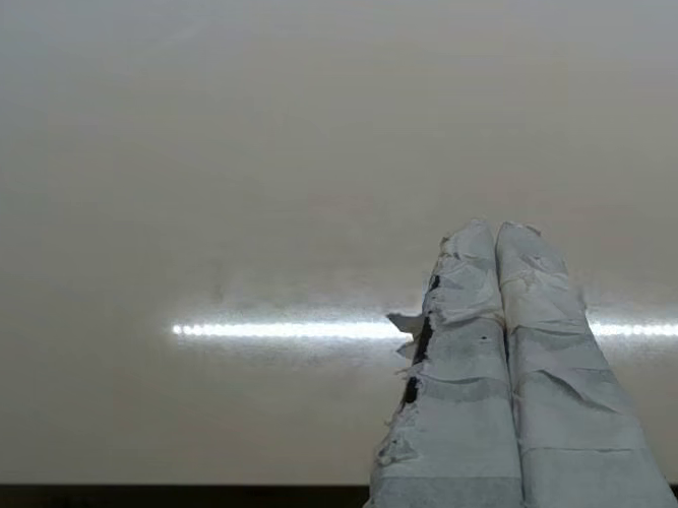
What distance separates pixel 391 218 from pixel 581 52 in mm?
139

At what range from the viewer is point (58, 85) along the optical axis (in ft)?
1.216

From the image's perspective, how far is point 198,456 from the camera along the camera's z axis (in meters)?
0.286

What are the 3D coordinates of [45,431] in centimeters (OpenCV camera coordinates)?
(-12.5, 7.7, 30.1)

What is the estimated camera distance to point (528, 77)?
33.7 cm

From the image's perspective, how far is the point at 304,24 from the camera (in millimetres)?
367

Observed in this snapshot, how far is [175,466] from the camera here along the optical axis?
28.6 cm

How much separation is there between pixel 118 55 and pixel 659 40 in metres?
0.288

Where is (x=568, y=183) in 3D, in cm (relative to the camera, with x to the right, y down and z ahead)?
(11.2, -3.5, 31.1)

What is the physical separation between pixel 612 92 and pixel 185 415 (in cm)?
25.9

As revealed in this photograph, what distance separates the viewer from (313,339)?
0.981 feet

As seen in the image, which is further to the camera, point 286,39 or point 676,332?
point 286,39

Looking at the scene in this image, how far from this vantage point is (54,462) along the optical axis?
0.295 meters

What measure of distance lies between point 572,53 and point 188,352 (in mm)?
244

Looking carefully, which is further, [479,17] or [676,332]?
[479,17]

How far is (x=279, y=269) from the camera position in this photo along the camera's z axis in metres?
0.314

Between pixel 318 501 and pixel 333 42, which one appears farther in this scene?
pixel 333 42

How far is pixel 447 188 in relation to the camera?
31.8 cm

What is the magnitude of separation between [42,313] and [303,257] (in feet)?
0.397

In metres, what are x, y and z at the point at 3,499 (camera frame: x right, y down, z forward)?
(-0.141, 0.105, 0.297)

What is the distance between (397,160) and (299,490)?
16.1cm
